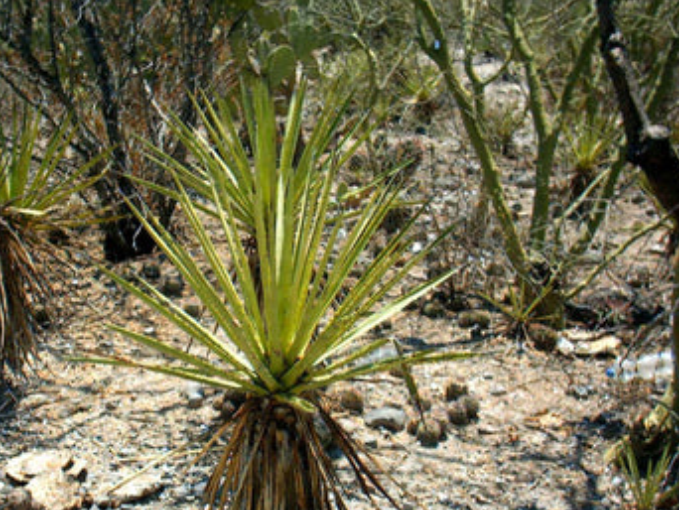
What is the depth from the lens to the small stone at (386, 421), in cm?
412.9
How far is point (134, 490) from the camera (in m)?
3.62
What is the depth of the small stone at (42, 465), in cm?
375.4
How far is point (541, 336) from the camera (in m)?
4.88
